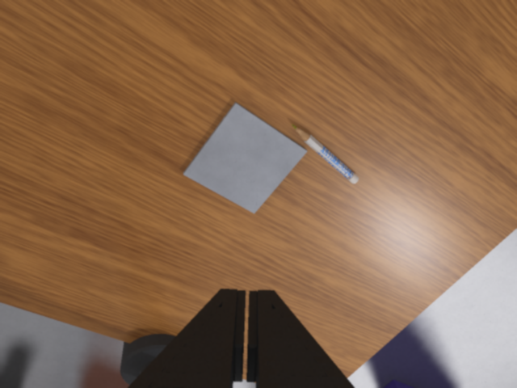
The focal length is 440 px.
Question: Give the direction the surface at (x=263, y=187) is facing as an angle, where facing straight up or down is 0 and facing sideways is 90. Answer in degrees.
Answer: 0

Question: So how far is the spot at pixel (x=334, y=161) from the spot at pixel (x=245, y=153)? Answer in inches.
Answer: 4

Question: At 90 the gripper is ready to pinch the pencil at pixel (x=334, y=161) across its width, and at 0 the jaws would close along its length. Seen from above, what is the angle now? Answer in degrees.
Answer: 41

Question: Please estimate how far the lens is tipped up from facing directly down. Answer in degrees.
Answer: 33

